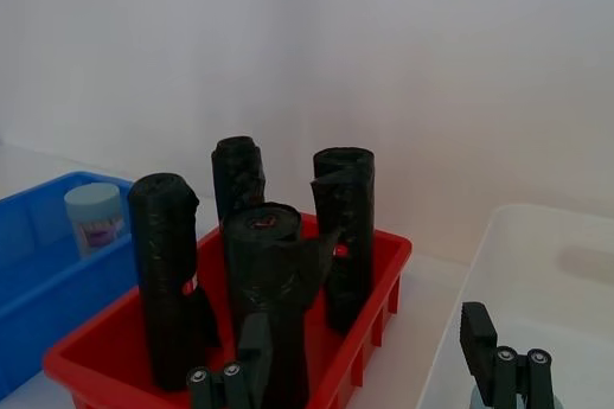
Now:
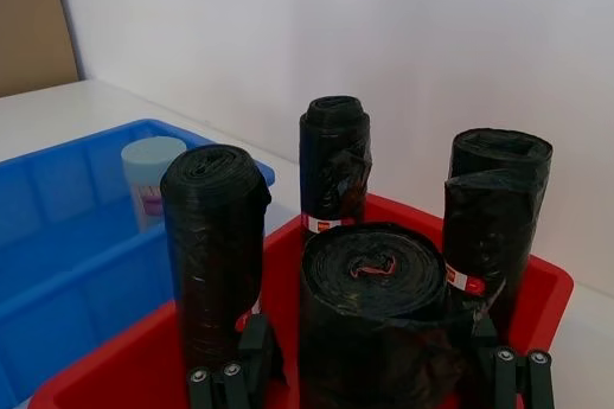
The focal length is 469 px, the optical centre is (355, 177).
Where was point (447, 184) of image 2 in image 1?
[311, 183]
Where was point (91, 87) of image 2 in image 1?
[1, 151]
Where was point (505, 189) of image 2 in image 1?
[346, 182]
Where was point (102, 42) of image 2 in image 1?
[11, 109]
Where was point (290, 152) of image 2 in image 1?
[203, 188]
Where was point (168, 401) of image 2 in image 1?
[134, 364]
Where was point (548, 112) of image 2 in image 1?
[389, 134]
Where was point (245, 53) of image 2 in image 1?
[156, 110]
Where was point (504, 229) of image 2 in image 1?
[351, 208]
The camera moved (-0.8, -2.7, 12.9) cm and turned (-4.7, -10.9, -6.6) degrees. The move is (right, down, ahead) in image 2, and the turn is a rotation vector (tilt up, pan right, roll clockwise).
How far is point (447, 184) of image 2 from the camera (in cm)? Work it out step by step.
Same point in image 1: (311, 183)
Lens distortion: small
Corrected for the turn = (311, 183) rotated by (4.7, 10.9, 6.6) degrees = (402, 144)
Shift in x = 402 - 447 = -45 px
Pixels from centre = 402 - 355 = 47 px
Depth = (focal length * move right - pixels from centre * move ahead) / shift = (469 * (-0.8) - 47 * 12.9) / (-45) = (-375.2 - 606.3) / (-45) = -981.5 / (-45) = 21.8 cm
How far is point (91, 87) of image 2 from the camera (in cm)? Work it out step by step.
Same point in image 1: (1, 151)
Lens distortion: small
Corrected for the turn = (1, 151) rotated by (4.7, 10.9, 6.6) degrees = (128, 85)
Shift in x = 128 - 91 = 37 px
Pixels from centre = 128 - 355 = -227 px
Depth = (focal length * move right - pixels from centre * move ahead) / shift = (469 * (-0.8) - (-227) * 12.9) / 37 = (-375.2 - (-2928.3)) / 37 = 2553.1 / 37 = 69.0 cm
